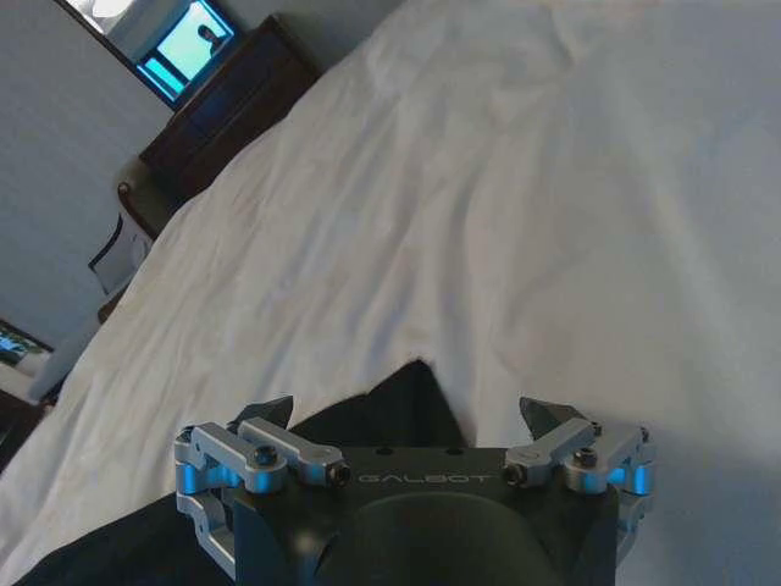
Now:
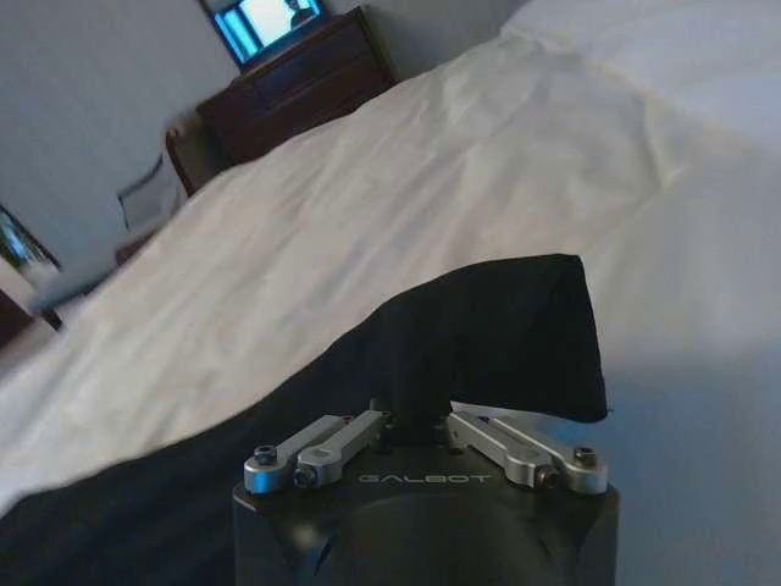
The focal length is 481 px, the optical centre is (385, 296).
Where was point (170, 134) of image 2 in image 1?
[122, 190]
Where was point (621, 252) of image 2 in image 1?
[548, 130]
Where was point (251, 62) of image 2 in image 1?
[181, 99]
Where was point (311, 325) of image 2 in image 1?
[286, 303]
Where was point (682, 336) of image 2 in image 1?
[617, 179]
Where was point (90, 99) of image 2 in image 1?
[35, 178]
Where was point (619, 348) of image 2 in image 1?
[563, 211]
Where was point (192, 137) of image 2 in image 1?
[143, 186]
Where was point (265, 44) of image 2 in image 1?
[190, 78]
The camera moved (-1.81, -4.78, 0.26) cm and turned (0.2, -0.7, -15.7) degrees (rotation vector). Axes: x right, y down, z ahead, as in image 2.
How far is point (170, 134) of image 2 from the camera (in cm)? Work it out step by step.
In image 1: (122, 190)
Lens distortion: small
Corrected for the turn = (122, 190) rotated by (-0.2, 0.7, 15.7) degrees = (168, 126)
Disparity in y = 126 - 134 = -8 px, too small to triangulate
Estimated depth: about 271.6 cm
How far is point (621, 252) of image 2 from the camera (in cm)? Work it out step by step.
In image 1: (548, 130)
Lens distortion: small
Corrected for the turn = (548, 130) rotated by (-0.2, 0.7, 15.7) degrees = (593, 182)
Disparity in y = 182 - 252 = -70 px
Pixels from centre = 182 - 296 = -114 px
Depth = (focal length * move down - pixels from centre * move ahead) / disparity = (481 * (-4.78) - (-114) * 0.26) / (-70) = (-2299.18 - (-29.64)) / (-70) = -2269.54 / (-70) = 32.4 cm
